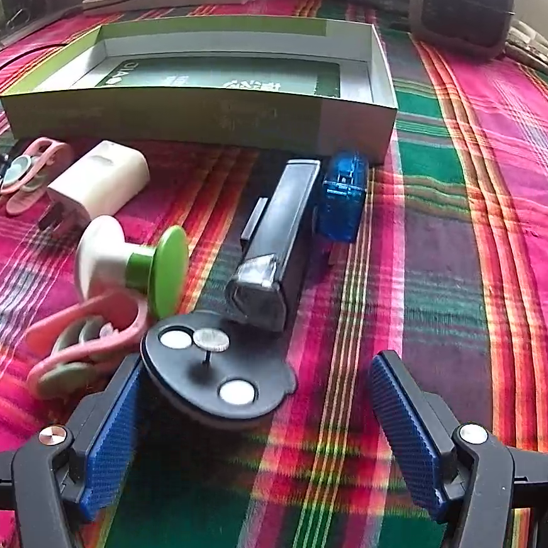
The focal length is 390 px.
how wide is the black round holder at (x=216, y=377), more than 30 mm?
Yes
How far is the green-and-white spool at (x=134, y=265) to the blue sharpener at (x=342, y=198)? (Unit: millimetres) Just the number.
73
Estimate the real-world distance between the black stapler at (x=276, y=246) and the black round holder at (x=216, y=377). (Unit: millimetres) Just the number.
46
